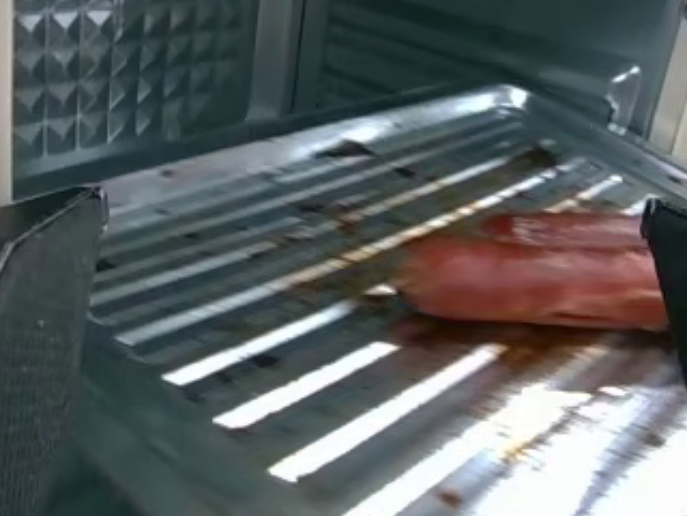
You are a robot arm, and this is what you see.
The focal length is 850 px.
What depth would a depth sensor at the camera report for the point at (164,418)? Approx. 15.7cm.
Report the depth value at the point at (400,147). Approx. 28.9cm.
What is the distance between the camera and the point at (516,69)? Approx. 36.3cm.
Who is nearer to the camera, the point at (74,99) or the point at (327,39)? The point at (74,99).
